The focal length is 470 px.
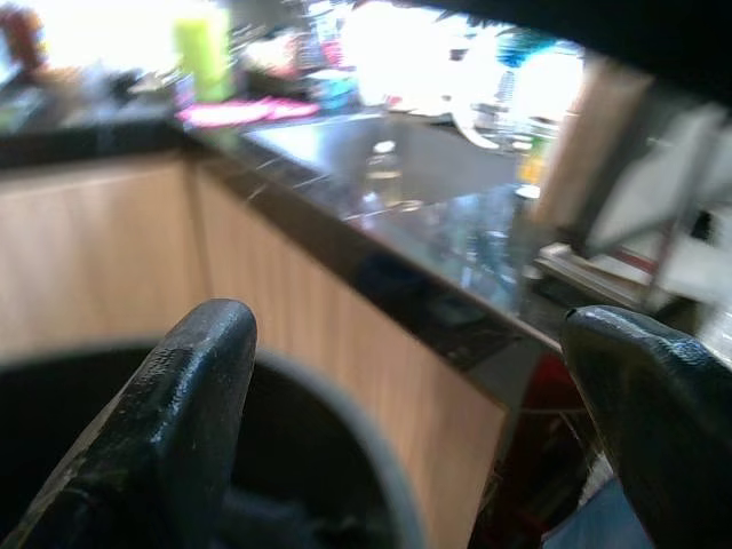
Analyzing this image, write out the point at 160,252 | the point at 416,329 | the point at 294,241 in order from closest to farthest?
the point at 416,329 < the point at 294,241 < the point at 160,252

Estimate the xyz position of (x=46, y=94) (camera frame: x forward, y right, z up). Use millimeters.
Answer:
(973, -683, 378)

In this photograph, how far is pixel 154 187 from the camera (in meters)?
0.958

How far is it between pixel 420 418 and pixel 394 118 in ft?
2.292

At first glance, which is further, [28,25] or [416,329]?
[28,25]

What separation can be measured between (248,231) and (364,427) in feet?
2.291

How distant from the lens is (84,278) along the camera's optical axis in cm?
97.2

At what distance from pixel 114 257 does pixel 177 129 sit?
30.4 cm

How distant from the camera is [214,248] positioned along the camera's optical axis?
987 millimetres

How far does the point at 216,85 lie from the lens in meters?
1.102

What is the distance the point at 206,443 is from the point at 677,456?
0.071 metres

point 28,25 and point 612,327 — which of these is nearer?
point 612,327

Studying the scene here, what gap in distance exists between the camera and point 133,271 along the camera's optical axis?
1.019m

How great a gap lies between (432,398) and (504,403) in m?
0.118

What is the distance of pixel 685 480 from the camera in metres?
0.069

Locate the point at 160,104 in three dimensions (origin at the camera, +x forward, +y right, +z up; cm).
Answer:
(97.7, -44.3, 35.7)

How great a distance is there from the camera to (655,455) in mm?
74

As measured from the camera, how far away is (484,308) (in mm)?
429

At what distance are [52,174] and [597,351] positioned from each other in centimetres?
102.8

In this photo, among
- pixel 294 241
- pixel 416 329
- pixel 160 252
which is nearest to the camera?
pixel 416 329

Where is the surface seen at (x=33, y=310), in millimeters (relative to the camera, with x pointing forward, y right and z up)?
(949, -692, -76)

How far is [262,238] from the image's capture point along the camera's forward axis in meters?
0.822

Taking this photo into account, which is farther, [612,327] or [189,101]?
[189,101]
